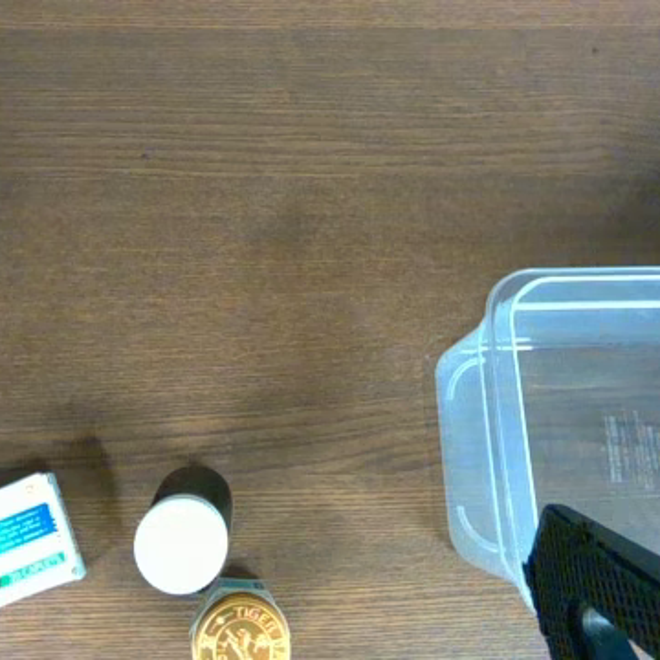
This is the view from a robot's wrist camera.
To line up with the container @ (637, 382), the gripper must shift right.
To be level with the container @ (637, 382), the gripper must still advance 209 mm.
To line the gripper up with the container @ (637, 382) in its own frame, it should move 214 mm to the right and 96 mm down.
